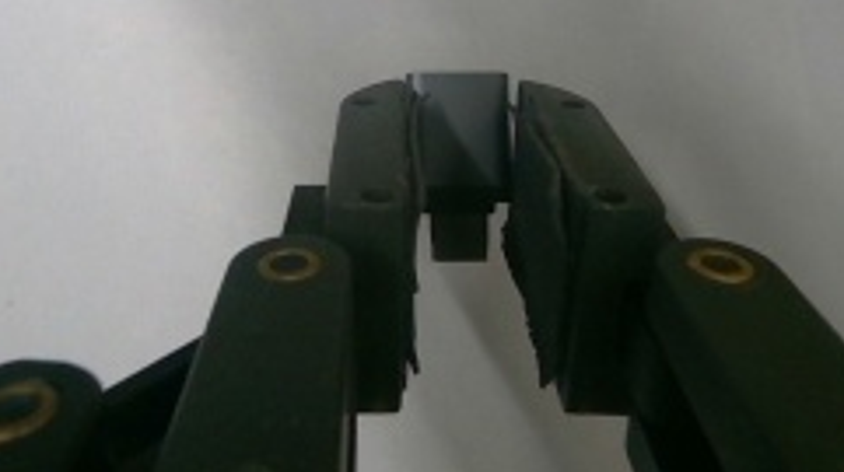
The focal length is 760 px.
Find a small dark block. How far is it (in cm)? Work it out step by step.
Position in the image: (460, 145)
Edge pixels: (458, 73), (478, 261)
Size in the image = √((478 - 458)² + (261 - 73)²) = 189 px
Physical size ≈ 2.6 cm
Depth = focal length × physical size / size in the image = 760 × 2.6 / 189 = 10.5 cm
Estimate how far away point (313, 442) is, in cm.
5.0
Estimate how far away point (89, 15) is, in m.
0.149
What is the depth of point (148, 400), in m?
0.063
